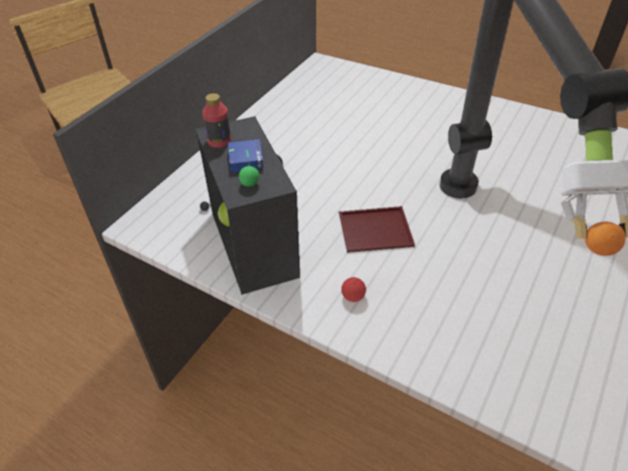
**depth from camera for the spot at pixel (549, 23)
Round it.**
1.06m

**depth from camera for the ball at (249, 176)
Round it.**
1.14m

**depth from camera for the bottle at (216, 121)
Round it.**
1.22m

**depth from camera for the tray at (375, 229)
Round it.**
1.47m

**depth from camera for the spot at pixel (413, 245)
Round it.**
1.42m

